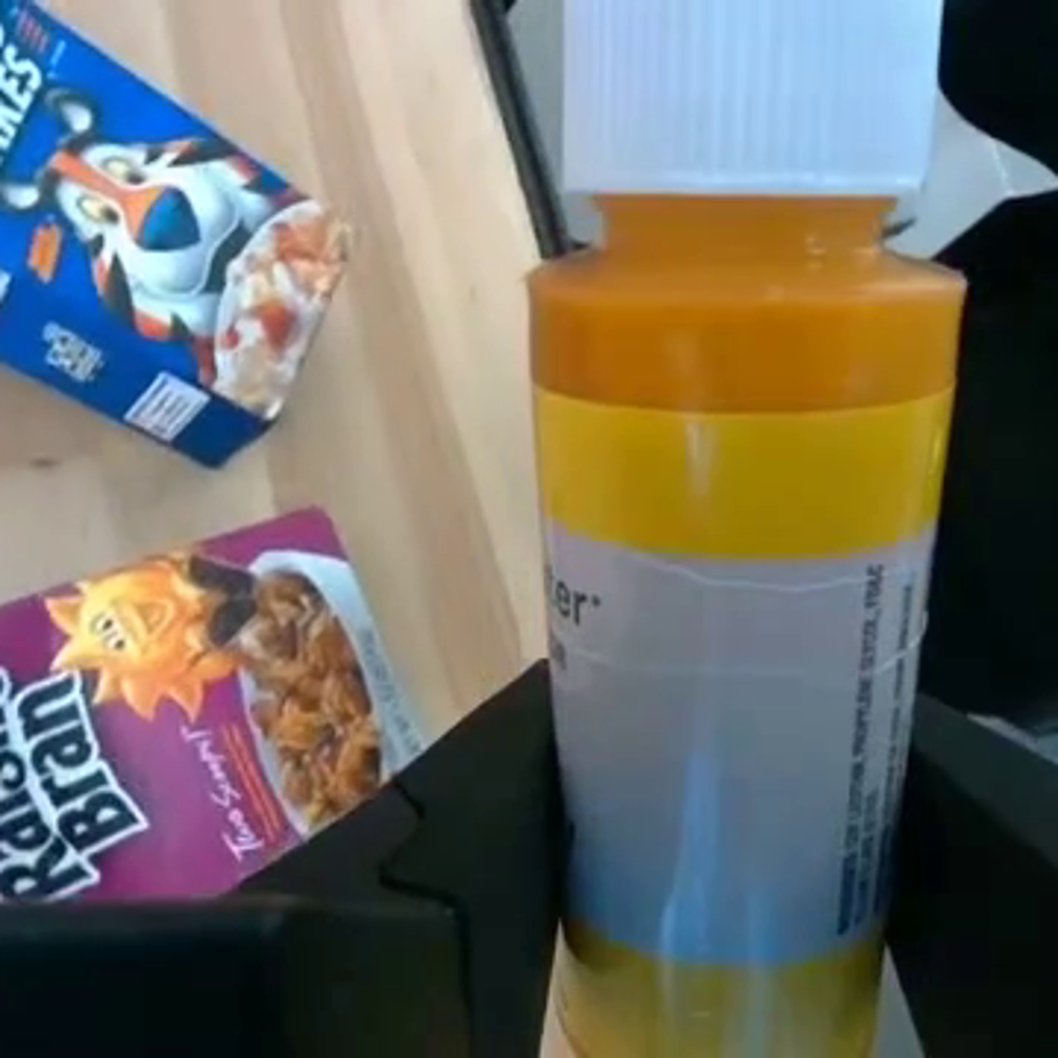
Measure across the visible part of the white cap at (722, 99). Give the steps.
Physical size ≈ 2.6 cm
Edge pixels: (562, 99), (936, 99)
Size in pixels = 936 − 562 = 374 px
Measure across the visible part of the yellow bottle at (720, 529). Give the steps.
Physical size ≈ 3.0 cm
Edge pixels: (545, 529), (933, 529)
Size in pixels = 933 − 545 = 388 px
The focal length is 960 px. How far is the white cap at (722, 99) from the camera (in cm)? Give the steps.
Depth = focal length × physical size / size in pixels = 960 × 2.6 / 374 = 6.7 cm
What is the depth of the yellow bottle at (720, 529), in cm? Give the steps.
Depth = focal length × physical size / size in pixels = 960 × 3.0 / 388 = 7.4 cm
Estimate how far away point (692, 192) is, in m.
0.06
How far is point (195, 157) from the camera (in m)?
0.25
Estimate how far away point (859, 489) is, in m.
0.07
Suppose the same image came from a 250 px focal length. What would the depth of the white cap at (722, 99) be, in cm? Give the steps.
Depth = focal length × physical size / size in pixels = 250 × 2.6 / 374 = 1.7 cm
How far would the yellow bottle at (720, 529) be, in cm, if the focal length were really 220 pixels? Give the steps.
Depth = focal length × physical size / size in pixels = 220 × 3.0 / 388 = 1.7 cm
